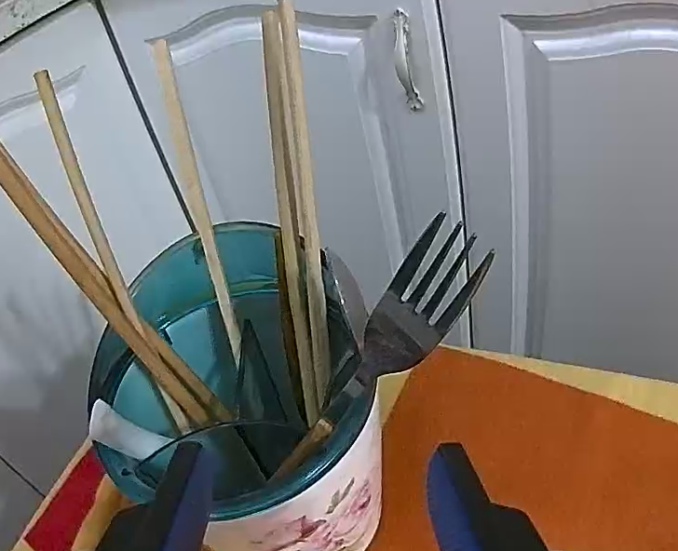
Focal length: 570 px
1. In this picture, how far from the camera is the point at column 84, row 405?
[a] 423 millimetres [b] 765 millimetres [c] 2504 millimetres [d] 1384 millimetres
b
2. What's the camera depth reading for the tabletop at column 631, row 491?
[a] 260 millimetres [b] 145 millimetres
a
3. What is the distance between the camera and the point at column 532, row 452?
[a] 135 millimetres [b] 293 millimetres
b
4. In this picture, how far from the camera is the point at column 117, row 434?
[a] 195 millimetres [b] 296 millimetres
a
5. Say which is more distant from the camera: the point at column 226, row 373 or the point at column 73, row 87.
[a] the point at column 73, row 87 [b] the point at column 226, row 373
a
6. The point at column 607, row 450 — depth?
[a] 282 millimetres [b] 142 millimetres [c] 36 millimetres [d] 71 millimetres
a
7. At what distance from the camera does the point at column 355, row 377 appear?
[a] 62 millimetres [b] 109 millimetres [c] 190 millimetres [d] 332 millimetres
c
